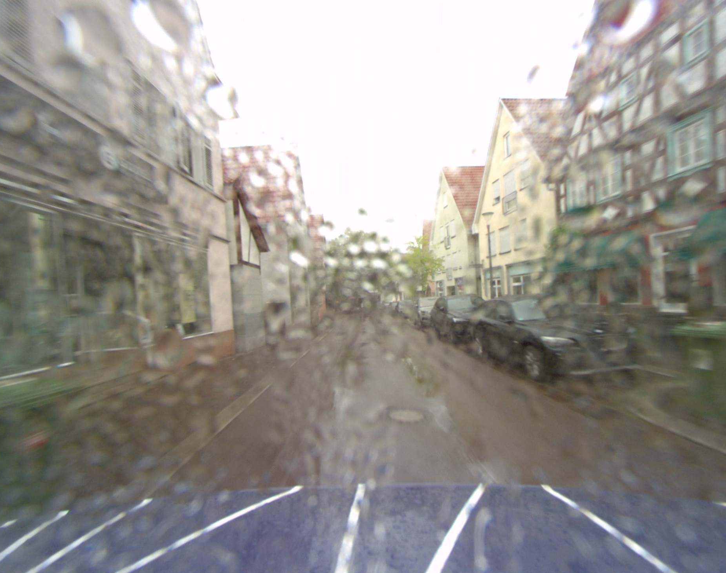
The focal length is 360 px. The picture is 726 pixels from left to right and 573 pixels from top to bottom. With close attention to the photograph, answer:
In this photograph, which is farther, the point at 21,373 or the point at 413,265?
the point at 413,265

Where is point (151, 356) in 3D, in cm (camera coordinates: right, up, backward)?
(-407, -135, -683)

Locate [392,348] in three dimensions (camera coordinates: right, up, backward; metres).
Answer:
(0.97, -2.07, -11.73)

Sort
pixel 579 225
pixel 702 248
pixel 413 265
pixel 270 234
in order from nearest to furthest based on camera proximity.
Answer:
pixel 702 248
pixel 579 225
pixel 270 234
pixel 413 265

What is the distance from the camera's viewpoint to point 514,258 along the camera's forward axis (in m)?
19.2

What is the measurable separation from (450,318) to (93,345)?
32.1 feet

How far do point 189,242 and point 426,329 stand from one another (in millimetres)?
12387

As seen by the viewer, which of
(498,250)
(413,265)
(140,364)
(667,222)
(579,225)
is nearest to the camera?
(140,364)

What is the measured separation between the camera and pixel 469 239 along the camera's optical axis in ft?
90.4

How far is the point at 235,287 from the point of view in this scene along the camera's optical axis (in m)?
11.3

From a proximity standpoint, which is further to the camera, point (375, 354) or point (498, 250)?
point (498, 250)

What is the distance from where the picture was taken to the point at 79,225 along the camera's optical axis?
538 cm

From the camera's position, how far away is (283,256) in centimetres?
1827

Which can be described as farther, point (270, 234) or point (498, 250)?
point (498, 250)

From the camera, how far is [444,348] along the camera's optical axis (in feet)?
36.6

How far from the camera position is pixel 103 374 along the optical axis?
20.3 ft

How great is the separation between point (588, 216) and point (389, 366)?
376 inches

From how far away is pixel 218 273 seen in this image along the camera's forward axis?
1012 cm

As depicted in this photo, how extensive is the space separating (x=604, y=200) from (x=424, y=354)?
8.17m

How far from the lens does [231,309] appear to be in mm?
10923

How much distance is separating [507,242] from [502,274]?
1.76 meters

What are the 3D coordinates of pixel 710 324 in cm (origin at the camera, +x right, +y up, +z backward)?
(802, -90, -823)

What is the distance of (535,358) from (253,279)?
9.29 metres
